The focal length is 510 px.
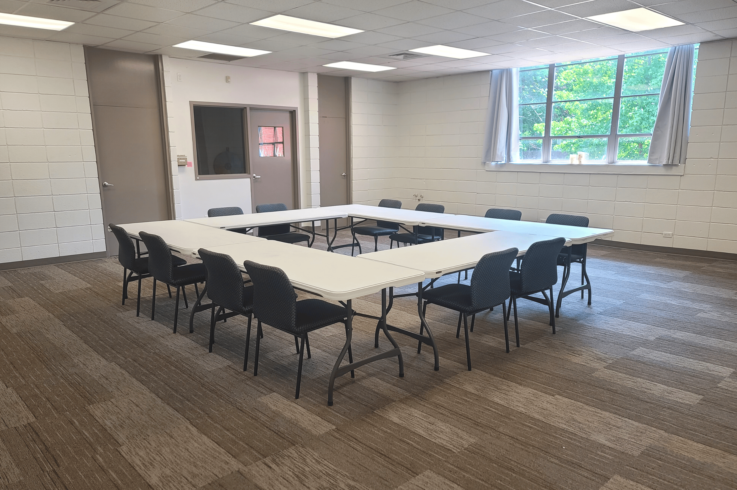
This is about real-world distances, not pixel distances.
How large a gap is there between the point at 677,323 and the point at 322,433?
3.46 meters

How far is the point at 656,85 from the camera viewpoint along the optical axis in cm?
732

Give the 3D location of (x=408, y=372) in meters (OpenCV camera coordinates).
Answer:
(0.27, 0.86, 3.47)

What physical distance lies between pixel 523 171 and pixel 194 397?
7.09m

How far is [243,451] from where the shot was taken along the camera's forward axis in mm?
2541

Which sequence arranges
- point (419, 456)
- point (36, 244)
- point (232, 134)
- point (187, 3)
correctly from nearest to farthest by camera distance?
point (419, 456) < point (187, 3) < point (36, 244) < point (232, 134)

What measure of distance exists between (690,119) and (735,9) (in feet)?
6.91

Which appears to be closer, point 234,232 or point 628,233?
point 234,232

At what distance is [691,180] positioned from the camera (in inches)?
277

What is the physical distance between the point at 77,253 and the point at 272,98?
391 cm

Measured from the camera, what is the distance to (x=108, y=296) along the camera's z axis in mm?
5328

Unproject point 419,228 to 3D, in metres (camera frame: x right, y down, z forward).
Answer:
(0.68, -0.22, 6.86)

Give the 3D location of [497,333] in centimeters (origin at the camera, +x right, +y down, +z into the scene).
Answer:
(108, 74, 427)

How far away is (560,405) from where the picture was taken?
119 inches

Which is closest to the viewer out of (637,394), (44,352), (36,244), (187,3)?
(637,394)

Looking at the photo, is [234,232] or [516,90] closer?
[234,232]

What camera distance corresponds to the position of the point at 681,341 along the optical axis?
405 cm

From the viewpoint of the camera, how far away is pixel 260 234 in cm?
639

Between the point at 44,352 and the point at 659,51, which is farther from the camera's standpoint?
the point at 659,51

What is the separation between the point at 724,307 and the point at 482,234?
2455 mm

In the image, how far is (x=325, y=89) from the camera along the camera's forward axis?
30.8ft

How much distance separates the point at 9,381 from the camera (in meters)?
3.34

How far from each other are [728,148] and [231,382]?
22.6 feet
